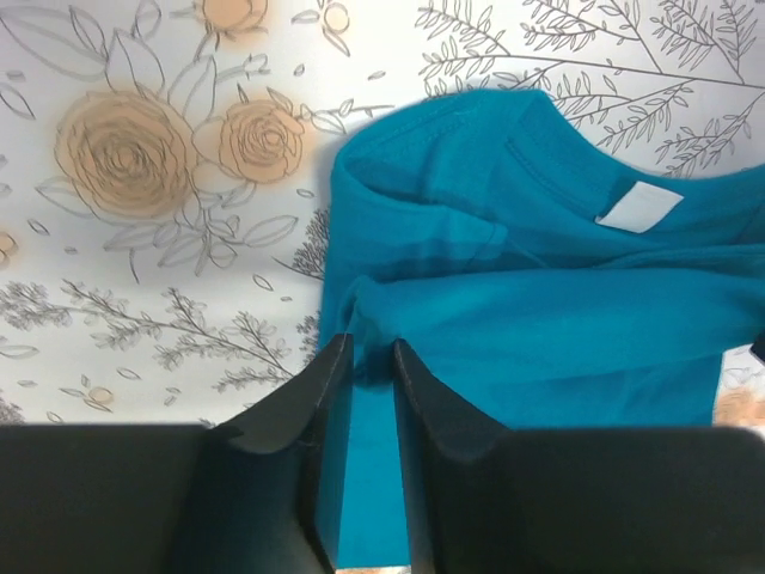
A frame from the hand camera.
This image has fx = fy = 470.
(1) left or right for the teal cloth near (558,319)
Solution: My answer: right.
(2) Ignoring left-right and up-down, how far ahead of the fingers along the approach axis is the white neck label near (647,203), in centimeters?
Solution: That'd be 7.0 centimeters.
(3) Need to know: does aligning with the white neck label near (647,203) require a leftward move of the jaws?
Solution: No.
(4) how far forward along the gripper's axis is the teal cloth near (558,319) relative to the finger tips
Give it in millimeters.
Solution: The teal cloth near (558,319): 29 millimeters.
